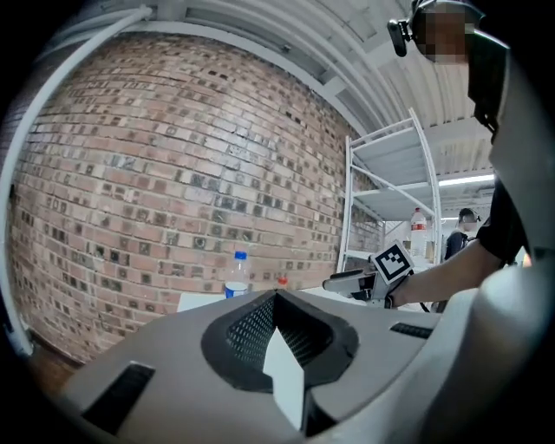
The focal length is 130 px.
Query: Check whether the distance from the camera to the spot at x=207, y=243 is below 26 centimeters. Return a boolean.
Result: false
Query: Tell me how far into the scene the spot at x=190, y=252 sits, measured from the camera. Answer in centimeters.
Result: 45.9
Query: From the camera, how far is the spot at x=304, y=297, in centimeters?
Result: 9.5
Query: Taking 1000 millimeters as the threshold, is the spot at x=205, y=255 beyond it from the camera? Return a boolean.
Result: false
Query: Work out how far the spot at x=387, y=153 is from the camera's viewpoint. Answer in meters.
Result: 0.879
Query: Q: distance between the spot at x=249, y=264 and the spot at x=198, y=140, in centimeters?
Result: 61.0
